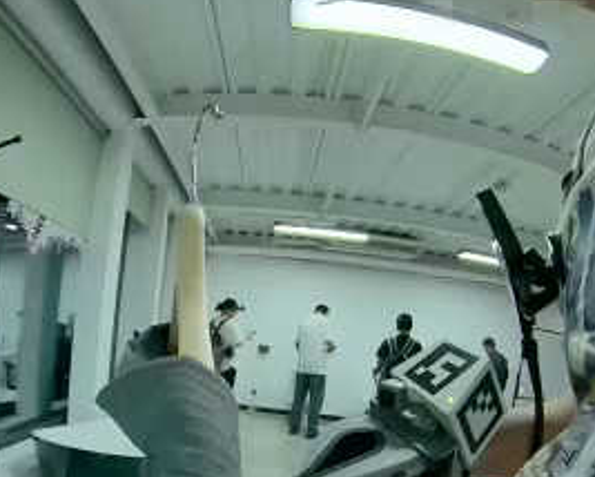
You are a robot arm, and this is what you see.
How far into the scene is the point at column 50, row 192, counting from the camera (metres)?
1.622 metres.

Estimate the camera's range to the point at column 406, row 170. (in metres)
3.411 metres.

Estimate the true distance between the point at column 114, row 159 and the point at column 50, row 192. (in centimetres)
68.0 centimetres.

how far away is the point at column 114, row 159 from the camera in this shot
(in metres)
2.234 metres.

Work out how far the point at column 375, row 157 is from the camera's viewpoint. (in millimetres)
3257 millimetres.

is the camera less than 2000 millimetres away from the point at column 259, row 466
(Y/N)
N.

